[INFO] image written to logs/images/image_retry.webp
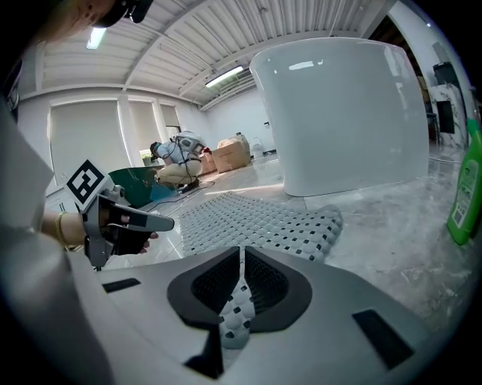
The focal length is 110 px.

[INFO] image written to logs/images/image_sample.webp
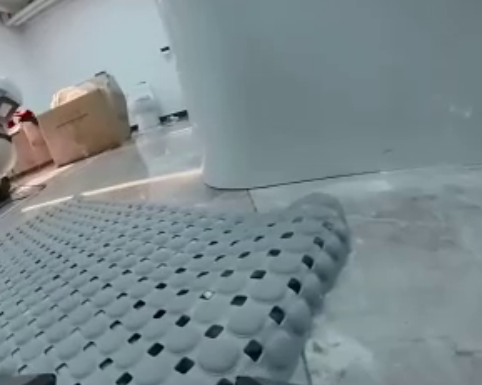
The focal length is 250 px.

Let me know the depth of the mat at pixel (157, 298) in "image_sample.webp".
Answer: Roughly 188 millimeters.
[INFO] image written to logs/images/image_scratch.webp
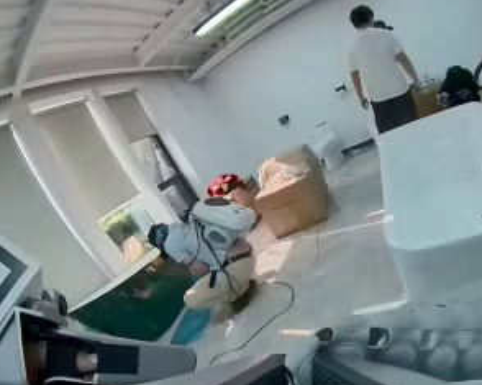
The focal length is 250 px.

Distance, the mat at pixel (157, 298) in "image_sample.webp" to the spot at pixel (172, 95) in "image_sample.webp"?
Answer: Roughly 4230 millimeters.
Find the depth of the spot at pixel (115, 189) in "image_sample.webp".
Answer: Roughly 581 millimeters.
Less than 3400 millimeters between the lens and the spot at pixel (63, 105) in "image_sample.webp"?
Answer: Yes.
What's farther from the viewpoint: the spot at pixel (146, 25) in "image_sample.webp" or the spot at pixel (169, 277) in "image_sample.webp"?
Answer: The spot at pixel (146, 25) in "image_sample.webp".
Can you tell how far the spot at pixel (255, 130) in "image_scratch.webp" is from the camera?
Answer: Roughly 4766 millimeters.
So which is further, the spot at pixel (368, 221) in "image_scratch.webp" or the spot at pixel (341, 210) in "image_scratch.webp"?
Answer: The spot at pixel (341, 210) in "image_scratch.webp".
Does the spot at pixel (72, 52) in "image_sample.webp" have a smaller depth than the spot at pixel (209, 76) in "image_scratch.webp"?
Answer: Yes.
